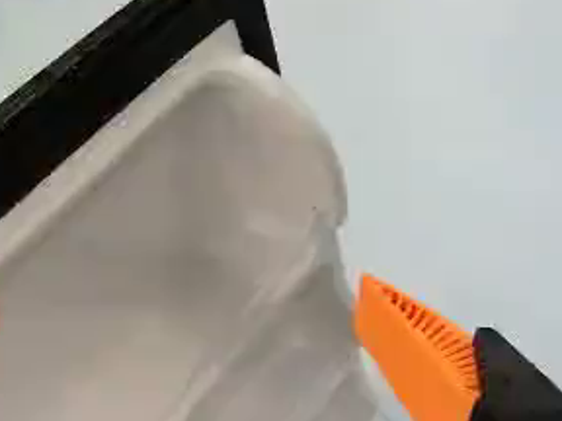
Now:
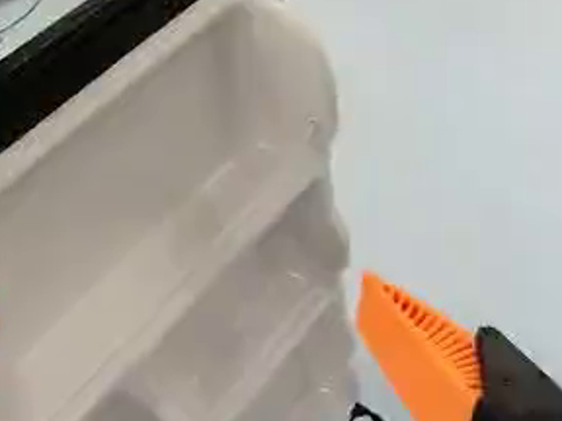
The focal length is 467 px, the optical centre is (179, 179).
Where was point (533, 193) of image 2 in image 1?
[438, 165]
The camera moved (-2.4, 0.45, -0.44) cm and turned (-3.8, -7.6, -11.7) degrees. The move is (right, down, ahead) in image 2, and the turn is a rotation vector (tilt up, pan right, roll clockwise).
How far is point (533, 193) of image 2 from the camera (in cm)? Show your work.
Same point in image 1: (438, 165)
Lens distortion: small
Without the rotation = (438, 165) rotated by (3.8, 7.6, 11.7) degrees = (526, 196)
Parallax in x = 526 − 533 = -7 px, too small to triangulate
Depth ≈ 97.1 cm
